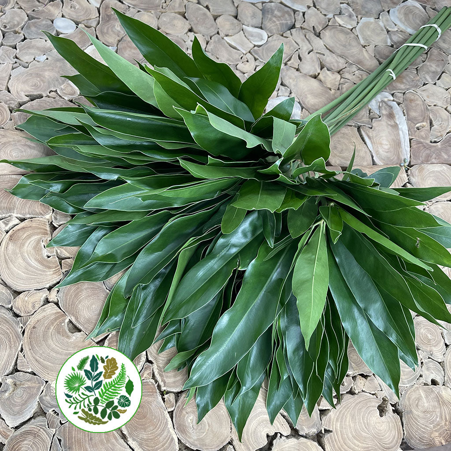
<question>Depth of the white elastic tie at (413, 45) from the viewer?
A. 40.9 centimetres B. 77.4 centimetres</question>
<answer>B</answer>
<question>Depth of the green leaf at (244, 317) from the viewer?
A. 95.5 centimetres B. 30.6 centimetres C. 54.0 centimetres D. 168.9 centimetres</question>
<answer>C</answer>
<question>Depth of the surface at (339, 145) from the viewer?
A. 127.2 centimetres B. 74.2 centimetres</question>
<answer>B</answer>
<question>Depth of the cut wood round at (50, 341) from the viewer?
A. 111.8 centimetres B. 33.4 centimetres C. 204.7 centimetres D. 61.1 centimetres</question>
<answer>D</answer>
<question>Depth of the surface at (148, 148) from the viewer?
A. 56.9 centimetres B. 35.5 centimetres</question>
<answer>A</answer>
<question>Depth of the surface at (379, 9) from the viewer?
A. 83.4 centimetres B. 185.6 centimetres C. 124.4 centimetres D. 276.9 centimetres</question>
<answer>A</answer>
<question>Please report the distance between the lens and the surface at (351, 386).
A. 64.3 centimetres B. 94.9 centimetres</question>
<answer>A</answer>
